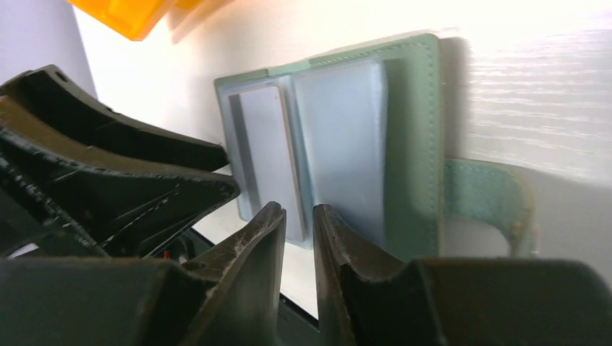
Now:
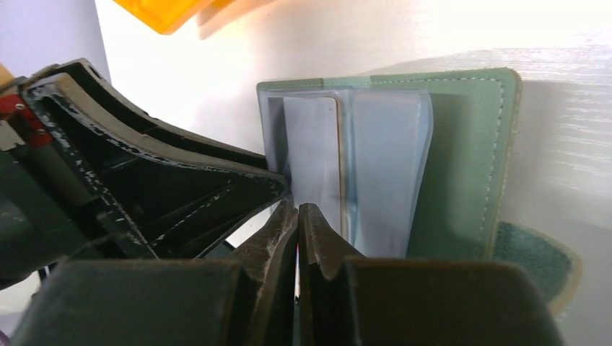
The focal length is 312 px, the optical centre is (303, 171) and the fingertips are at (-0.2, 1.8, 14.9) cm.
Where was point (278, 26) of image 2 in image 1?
[240, 24]
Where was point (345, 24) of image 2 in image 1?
[294, 17]
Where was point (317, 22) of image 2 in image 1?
[274, 18]
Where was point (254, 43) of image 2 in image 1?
[220, 43]
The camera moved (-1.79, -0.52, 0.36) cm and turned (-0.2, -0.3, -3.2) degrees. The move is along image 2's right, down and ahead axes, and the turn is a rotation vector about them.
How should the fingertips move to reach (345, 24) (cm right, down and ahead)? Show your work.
Same point in image 1: (294, 17)
Lens distortion: small
With the camera's turn undone = (294, 17) rotated by (0.2, 0.3, 3.2) degrees = (304, 15)
Parallax in x = 304 - 345 = -41 px
Pixels from centre = 304 - 303 = 1 px
Depth = (focal length * move right - pixels from centre * move ahead) / parallax = (312 * (-1.79) - 1 * 0.36) / (-41) = (-558.48 - 0.36) / (-41) = -558.84 / (-41) = 13.6 cm
Right of the camera = (x - centre x) * depth / focal length = (345 - 303) * 13.6 / 312 = 1.8 cm
Down from the camera = (y - centre y) * depth / focal length = (24 - 171) * 13.6 / 312 = -6.4 cm
Offset = (right, down, depth) - fingertips = (1.8, -6.4, 13.6) - (-0.2, 1.8, 14.9) = (2.0, -8.2, -1.3) cm
Between the fingers? no
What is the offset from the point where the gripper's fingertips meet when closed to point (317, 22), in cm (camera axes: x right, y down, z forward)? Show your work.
Same point in image 1: (274, 18)
Lens distortion: small
With the camera's turn undone = (274, 18) rotated by (0.2, 0.3, 3.2) degrees = (284, 15)
Parallax in x = 284 - 317 = -33 px
Pixels from centre = 284 - 303 = -19 px
Depth = (focal length * move right - pixels from centre * move ahead) / parallax = (312 * (-1.79) - (-19) * 0.36) / (-33) = (-558.48 - (-6.84)) / (-33) = -551.64 / (-33) = 16.7 cm
Right of the camera = (x - centre x) * depth / focal length = (317 - 303) * 16.7 / 312 = 0.7 cm
Down from the camera = (y - centre y) * depth / focal length = (22 - 171) * 16.7 / 312 = -8.0 cm
Offset = (right, down, depth) - fingertips = (0.7, -8.0, 16.7) - (-0.2, 1.8, 14.9) = (0.9, -9.8, 1.8) cm
Between the fingers? no
